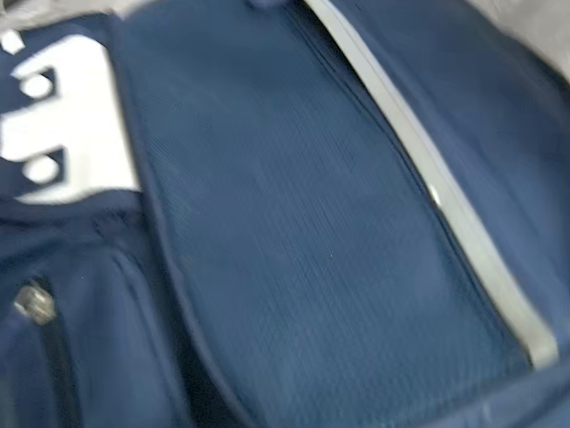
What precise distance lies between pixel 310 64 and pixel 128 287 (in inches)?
5.25

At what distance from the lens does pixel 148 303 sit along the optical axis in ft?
0.519

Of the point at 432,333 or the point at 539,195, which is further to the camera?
the point at 539,195

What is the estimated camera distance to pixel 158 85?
214 millimetres

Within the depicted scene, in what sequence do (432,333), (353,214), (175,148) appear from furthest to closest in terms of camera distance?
(175,148) > (353,214) > (432,333)

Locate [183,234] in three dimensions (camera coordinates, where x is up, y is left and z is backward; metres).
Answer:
(-0.008, 0.041, -0.165)

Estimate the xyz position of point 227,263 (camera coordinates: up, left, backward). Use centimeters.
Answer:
(-1.8, 2.3, -15.9)

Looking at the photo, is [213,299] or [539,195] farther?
[539,195]

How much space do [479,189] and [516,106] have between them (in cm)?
4.8

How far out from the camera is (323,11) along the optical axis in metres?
0.219

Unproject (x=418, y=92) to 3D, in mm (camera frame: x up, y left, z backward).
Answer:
(48, -55, -195)

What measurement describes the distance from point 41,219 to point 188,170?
0.225 feet

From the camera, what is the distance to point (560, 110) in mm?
197

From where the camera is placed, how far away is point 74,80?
8.78 inches

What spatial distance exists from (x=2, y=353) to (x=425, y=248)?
0.557 ft

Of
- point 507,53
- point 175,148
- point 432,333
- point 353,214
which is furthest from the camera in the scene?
point 507,53

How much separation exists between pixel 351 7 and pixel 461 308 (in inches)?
5.78

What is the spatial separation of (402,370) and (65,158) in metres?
0.170

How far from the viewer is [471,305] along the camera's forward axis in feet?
0.499

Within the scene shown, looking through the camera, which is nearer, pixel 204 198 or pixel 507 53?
pixel 204 198

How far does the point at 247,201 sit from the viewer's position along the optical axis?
173mm

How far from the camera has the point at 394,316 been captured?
14.9cm

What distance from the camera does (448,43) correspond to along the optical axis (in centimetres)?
21.6
